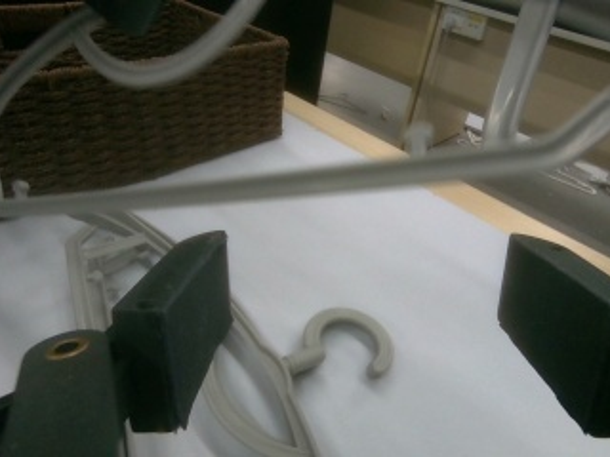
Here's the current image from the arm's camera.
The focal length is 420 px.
Question: how far away is the spot at pixel [183, 88] from the camera in this shot
(Unit: millimetres) Roughly is fine. Digits only.
Answer: 425

Question: Which has the lower depth value, the spot at pixel [391, 39] or the spot at pixel [311, 155]?
Answer: spot at pixel [311, 155]

Question: Estimate how far from the lens the spot at pixel [180, 101] is. (Unit: millimetres) Roughly is fine. Digits only.
Answer: 430

Question: I'd like the distance from the camera to the spot at pixel [458, 429]. (Unit: millimetres) Roughly is fine. Digits only.
Answer: 258

Question: Estimate the distance between the camera and the spot at pixel [397, 21]. (Unit: millimetres) Roughly is fine. Digits only.
Answer: 1718

